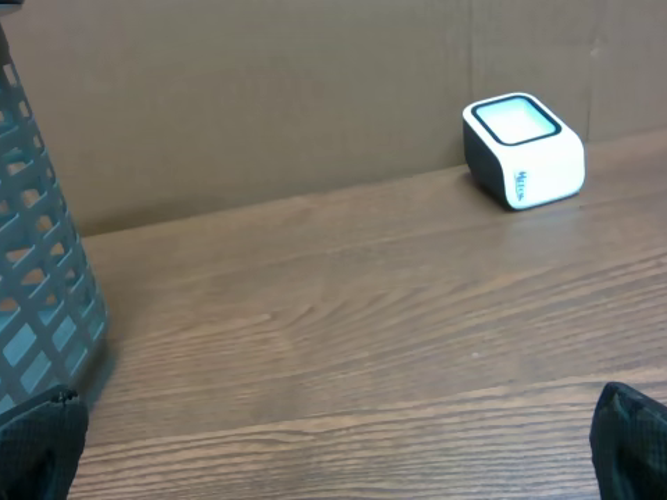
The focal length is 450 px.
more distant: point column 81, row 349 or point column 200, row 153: point column 200, row 153
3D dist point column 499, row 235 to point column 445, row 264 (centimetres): 7
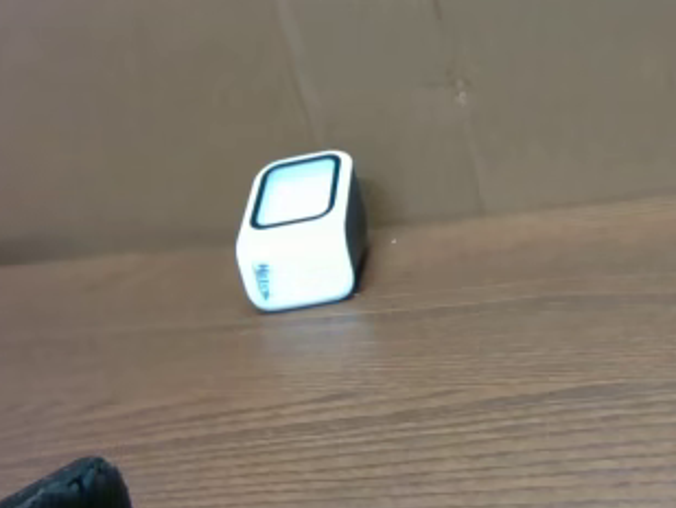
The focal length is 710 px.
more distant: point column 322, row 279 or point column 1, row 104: point column 1, row 104
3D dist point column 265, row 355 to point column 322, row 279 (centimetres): 7
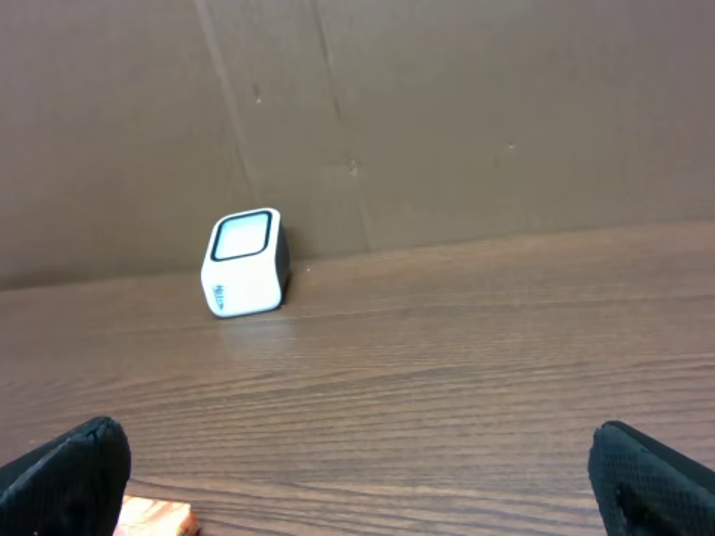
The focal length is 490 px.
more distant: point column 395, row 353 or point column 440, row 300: point column 440, row 300
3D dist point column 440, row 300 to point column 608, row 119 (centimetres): 27
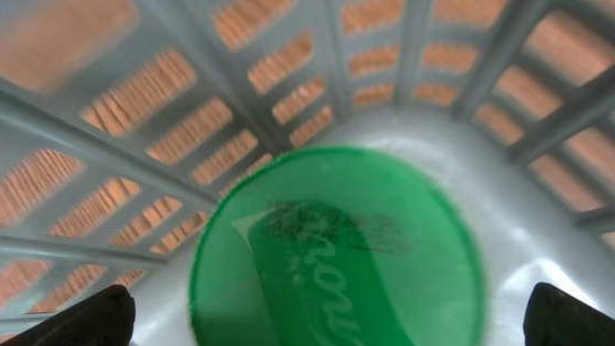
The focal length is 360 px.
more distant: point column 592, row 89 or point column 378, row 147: point column 378, row 147
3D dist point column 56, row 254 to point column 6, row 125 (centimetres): 5
